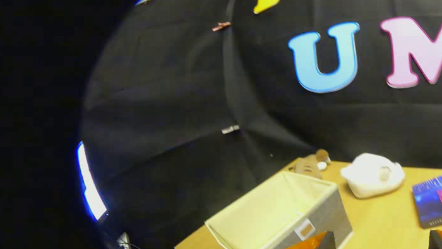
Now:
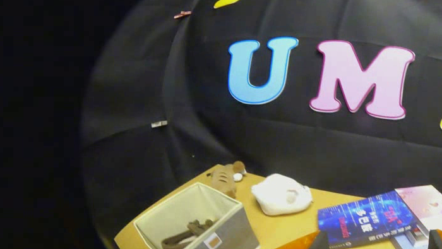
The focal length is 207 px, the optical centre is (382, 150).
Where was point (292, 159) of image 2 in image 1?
[377, 140]
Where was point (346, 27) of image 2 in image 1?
[402, 5]
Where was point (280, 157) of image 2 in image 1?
[364, 140]
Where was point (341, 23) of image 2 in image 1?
[395, 2]
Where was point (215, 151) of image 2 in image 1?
[293, 146]
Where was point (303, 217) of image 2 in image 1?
[396, 196]
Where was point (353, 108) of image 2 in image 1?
[431, 79]
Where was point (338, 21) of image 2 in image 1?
[392, 1]
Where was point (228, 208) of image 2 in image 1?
[320, 192]
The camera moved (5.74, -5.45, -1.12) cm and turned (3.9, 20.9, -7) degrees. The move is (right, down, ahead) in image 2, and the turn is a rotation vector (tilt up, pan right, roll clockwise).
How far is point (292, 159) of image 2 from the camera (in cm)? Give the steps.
Same point in image 1: (377, 140)
Lens distortion: too large to triangulate
Depth by eye ≈ 80.5 cm
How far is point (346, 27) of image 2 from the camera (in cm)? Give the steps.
Same point in image 1: (402, 5)
Lens distortion: too large to triangulate
Depth by eye ≈ 62.4 cm
